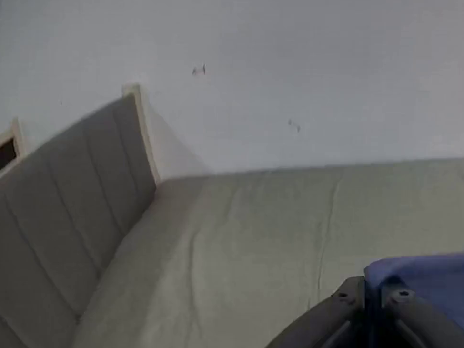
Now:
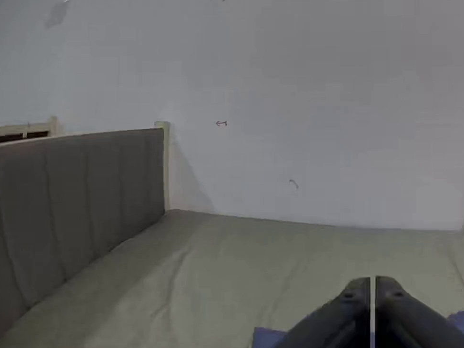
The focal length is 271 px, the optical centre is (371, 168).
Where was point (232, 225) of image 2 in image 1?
[233, 186]
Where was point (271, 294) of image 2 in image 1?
[301, 272]
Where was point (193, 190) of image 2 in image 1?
[180, 153]
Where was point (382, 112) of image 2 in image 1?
[387, 34]
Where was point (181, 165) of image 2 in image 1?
[162, 129]
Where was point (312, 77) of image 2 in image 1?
[301, 1]
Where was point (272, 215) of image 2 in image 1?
[274, 164]
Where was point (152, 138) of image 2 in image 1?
[122, 111]
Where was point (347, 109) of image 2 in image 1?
[346, 34]
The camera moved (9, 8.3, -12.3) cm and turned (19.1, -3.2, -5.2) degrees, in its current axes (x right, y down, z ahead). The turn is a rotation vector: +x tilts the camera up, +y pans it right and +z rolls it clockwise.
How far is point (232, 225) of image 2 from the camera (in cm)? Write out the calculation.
In image 1: (233, 186)
Lens distortion: too large to triangulate
Depth by eye: about 95.3 cm
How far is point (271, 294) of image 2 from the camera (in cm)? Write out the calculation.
In image 1: (301, 272)
Lens distortion: too large to triangulate
Depth by eye: about 59.1 cm
